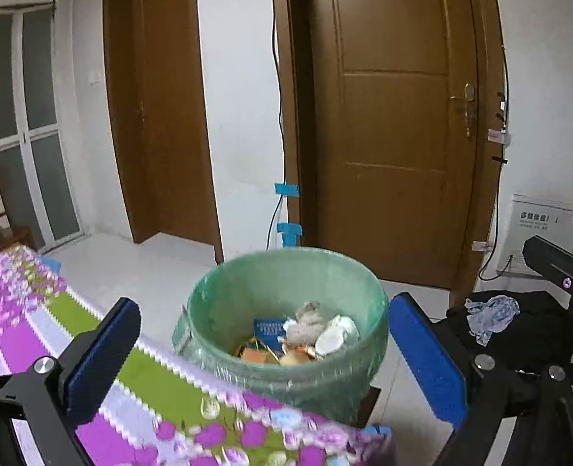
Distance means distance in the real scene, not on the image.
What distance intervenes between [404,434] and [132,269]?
1784 millimetres

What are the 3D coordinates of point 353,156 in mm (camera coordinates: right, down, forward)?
(328, -369, 1412)

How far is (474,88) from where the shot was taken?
1031 millimetres

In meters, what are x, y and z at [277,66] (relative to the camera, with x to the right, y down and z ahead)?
(-0.031, -0.702, 1.144)

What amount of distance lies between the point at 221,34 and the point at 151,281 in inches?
56.00

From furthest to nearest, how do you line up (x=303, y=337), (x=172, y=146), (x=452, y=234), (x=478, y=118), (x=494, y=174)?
1. (x=172, y=146)
2. (x=452, y=234)
3. (x=478, y=118)
4. (x=494, y=174)
5. (x=303, y=337)

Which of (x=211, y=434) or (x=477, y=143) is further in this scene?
(x=477, y=143)

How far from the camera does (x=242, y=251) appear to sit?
1.655 meters

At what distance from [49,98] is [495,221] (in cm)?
298.1

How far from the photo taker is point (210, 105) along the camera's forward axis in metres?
1.364

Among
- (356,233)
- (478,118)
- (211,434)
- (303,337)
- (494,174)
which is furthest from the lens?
(356,233)

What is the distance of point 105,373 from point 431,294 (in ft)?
5.338

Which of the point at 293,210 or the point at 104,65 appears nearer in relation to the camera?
the point at 293,210

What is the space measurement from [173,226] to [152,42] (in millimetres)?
1366

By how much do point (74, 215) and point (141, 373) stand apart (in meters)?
2.593

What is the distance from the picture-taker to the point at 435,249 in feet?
4.616

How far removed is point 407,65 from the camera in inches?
44.50

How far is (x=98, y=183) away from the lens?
2.117m

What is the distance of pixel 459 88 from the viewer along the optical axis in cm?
106.6

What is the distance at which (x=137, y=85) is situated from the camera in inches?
70.48

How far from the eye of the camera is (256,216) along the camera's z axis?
4.966 ft

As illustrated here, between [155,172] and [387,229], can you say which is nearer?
[387,229]

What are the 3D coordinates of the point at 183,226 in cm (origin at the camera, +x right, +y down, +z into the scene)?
(-75.2, -4.7, 213.0)
